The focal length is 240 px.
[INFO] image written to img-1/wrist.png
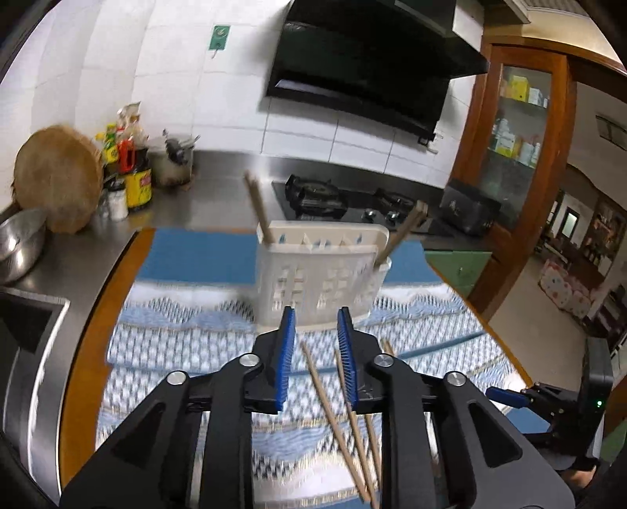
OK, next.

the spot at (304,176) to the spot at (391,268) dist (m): 0.719
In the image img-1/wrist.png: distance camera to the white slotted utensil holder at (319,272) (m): 0.295
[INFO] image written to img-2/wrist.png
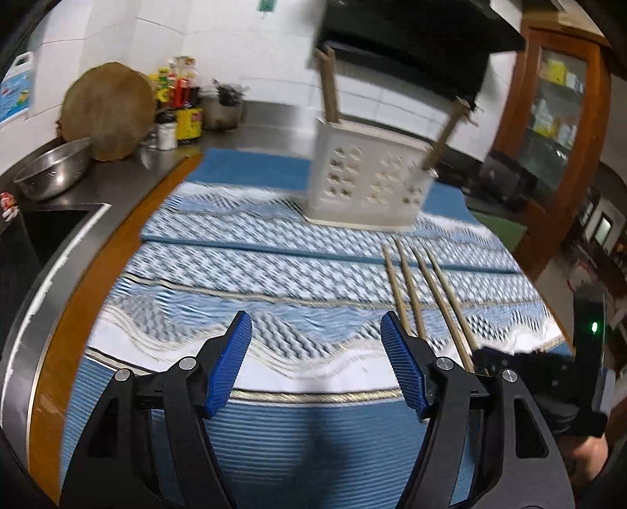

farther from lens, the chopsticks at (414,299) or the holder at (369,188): holder
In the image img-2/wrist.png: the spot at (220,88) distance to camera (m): 0.667
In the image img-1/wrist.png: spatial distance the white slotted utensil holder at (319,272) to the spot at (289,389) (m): 0.153
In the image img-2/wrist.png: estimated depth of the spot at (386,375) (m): 0.187
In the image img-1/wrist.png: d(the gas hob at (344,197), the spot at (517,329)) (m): 2.138
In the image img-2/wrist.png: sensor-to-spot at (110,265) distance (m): 0.212
